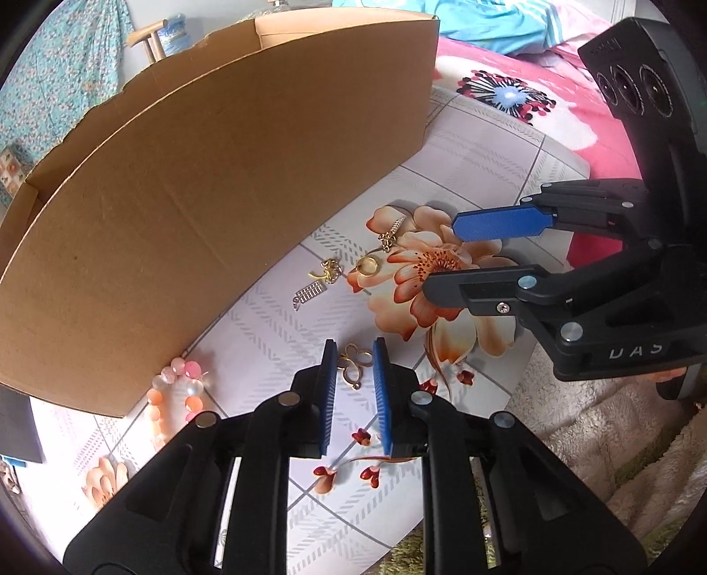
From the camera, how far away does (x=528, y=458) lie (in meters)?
0.049

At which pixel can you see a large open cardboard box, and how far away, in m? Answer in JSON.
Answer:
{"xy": [212, 167], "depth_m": 0.079}

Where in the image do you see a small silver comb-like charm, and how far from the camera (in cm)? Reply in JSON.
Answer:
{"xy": [311, 294], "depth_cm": 14.3}

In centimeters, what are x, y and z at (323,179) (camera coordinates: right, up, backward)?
(-1.7, 5.3, -13.4)

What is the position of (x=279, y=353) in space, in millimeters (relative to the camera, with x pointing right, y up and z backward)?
(-38, -36, -129)

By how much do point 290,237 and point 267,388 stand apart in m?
0.081

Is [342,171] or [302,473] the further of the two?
[342,171]

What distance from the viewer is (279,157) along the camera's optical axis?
101mm

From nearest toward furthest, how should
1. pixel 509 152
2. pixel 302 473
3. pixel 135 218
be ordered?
pixel 135 218 → pixel 302 473 → pixel 509 152

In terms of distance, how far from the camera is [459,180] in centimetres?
18.0

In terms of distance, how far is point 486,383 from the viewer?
116 mm

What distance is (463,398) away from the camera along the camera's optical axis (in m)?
0.114

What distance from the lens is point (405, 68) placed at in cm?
11.3

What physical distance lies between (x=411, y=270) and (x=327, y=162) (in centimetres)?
7.3

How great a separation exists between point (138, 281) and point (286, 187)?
0.252 feet

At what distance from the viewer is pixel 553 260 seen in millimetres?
147

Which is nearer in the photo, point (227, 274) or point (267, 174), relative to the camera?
point (267, 174)

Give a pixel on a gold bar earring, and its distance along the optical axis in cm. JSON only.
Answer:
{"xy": [391, 233], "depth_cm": 16.0}

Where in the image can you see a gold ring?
(367,266)

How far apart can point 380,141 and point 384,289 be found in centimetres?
8.9

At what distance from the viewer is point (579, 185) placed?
0.356 ft
